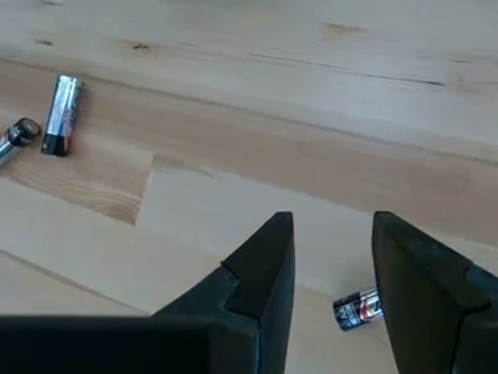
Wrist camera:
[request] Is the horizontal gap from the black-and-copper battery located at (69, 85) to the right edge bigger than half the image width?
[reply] yes
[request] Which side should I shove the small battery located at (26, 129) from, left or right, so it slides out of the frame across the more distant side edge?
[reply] left
